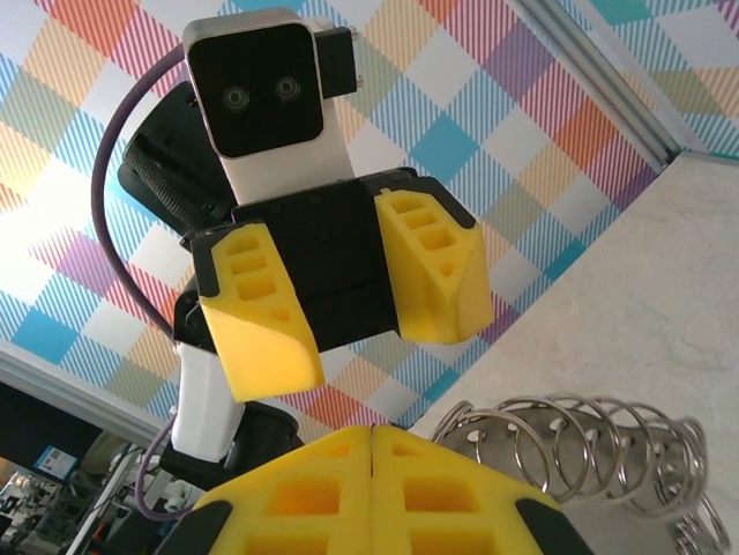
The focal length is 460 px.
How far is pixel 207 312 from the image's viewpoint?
4.92 inches

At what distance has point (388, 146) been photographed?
0.743 m

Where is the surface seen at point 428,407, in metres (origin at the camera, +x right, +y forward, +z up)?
(0.136, 0.953, -0.270)

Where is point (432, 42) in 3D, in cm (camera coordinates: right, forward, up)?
(10.5, 69.0, 36.2)

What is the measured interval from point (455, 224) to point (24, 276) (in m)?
0.865

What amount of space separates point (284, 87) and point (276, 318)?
0.085 meters

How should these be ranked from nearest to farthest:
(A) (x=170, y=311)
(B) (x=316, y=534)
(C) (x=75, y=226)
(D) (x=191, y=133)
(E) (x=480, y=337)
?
(B) (x=316, y=534) → (D) (x=191, y=133) → (C) (x=75, y=226) → (A) (x=170, y=311) → (E) (x=480, y=337)

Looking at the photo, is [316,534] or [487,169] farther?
[487,169]

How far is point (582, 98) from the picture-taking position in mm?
748

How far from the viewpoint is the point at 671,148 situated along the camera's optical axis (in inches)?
30.19

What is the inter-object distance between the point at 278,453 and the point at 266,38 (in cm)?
42.8

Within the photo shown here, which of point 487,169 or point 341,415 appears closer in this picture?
point 487,169

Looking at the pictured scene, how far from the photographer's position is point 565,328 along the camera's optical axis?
28.20 inches

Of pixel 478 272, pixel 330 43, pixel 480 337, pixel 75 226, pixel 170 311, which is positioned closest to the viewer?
pixel 478 272

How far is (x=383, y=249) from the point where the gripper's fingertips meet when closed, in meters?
0.101

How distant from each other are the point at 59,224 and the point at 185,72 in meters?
0.327

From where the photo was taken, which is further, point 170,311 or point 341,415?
point 341,415

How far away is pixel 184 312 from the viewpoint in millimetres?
293

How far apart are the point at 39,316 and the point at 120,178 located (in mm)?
707

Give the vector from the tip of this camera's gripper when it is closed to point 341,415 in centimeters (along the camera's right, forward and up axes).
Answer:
(-4.9, 85.3, -24.9)

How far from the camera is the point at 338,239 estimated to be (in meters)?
0.183

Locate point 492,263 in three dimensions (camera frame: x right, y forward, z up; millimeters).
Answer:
(240, 847, 30)

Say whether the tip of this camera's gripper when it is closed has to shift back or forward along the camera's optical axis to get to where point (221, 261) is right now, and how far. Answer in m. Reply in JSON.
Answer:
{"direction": "forward", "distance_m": 0.049}

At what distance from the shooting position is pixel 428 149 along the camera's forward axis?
2.470ft

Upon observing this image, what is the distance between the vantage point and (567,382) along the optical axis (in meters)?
0.654

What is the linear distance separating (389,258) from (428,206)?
0.97 inches

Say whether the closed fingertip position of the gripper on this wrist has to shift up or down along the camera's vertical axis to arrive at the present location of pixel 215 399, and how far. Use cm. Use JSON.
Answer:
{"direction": "down", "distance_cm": 6.1}
